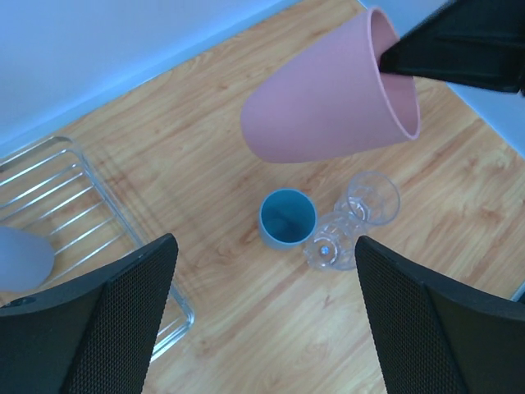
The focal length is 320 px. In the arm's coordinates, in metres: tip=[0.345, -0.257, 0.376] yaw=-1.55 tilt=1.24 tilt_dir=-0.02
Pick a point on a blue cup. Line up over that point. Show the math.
Blue cup: at (287, 211)
Spot straight below the gripper: (242, 299)
Gap right in the image ≈ 0.063 m
Gap up in the image ≈ 0.125 m
Image right, in the arm's axes = (cos(yaw), sin(yaw)) = (cos(-1.55), sin(-1.55)) = (0.021, -1.000)
Image up, in the arm's axes = (-sin(yaw), cos(yaw)) = (1.000, 0.021)
Move = gap right * image right + gap up * image up = 0.063 * (0.021, -1.000) + 0.125 * (1.000, 0.021) = (0.126, -0.060) m
Goal = tip + move = (0.345, -0.257) + (0.126, -0.060) = (0.471, -0.317) m
Distance to move = sqrt(0.126^2 + (-0.060)^2) = 0.140 m
Lined up already (within 0.02 m)? 0.140 >= 0.02, so no
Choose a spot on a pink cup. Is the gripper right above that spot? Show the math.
Pink cup: at (329, 106)
Spot straight below the gripper: (242, 299)
Gap right in the image ≈ 0.034 m
Gap up in the image ≈ 0.075 m
Image right, in the arm's axes = (cos(yaw), sin(yaw)) = (cos(-1.55), sin(-1.55)) = (0.021, -1.000)
Image up, in the arm's axes = (-sin(yaw), cos(yaw)) = (1.000, 0.021)
Move = gap right * image right + gap up * image up = 0.034 * (0.021, -1.000) + 0.075 * (1.000, 0.021) = (0.076, -0.032) m
Goal = tip + move = (0.345, -0.257) + (0.076, -0.032) = (0.421, -0.289) m
Distance to move = sqrt(0.076^2 + (-0.032)^2) = 0.082 m
Lined up (within 0.02 m)? 0.082 >= 0.02, so no
